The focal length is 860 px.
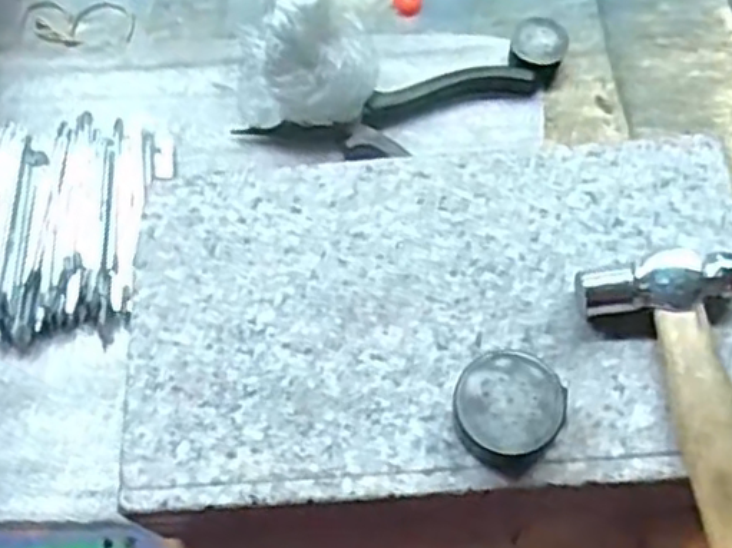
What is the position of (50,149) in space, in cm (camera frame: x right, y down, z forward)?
(-16.3, -6.4, 44.6)

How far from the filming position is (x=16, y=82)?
49.3 cm

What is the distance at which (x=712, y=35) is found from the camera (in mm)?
475

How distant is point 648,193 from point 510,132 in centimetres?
12.2

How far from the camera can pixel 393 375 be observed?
1.066ft

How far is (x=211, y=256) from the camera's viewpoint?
0.35m

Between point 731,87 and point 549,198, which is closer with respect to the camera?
point 549,198

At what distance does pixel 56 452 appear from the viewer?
40.1 centimetres

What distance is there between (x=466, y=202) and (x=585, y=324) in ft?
0.23

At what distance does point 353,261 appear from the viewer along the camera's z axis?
0.34m

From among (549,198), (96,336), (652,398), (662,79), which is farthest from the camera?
(662,79)

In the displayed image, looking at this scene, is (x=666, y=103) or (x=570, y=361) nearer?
(x=570, y=361)

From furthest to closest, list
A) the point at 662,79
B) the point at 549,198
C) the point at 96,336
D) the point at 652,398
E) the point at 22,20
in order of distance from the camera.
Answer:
the point at 22,20 > the point at 662,79 > the point at 96,336 > the point at 549,198 > the point at 652,398

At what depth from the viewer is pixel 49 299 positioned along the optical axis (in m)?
0.42

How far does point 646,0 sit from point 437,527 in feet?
1.04

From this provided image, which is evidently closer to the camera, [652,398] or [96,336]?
[652,398]

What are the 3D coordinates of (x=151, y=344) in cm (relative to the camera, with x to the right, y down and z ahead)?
(-8.4, 2.7, 33.6)

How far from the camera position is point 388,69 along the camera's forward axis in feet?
1.55

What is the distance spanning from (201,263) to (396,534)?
14.6 centimetres

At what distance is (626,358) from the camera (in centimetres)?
32.2

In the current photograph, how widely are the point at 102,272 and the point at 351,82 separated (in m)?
0.16

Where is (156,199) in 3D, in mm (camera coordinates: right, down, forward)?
(-88, -31, 362)

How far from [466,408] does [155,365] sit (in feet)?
0.40
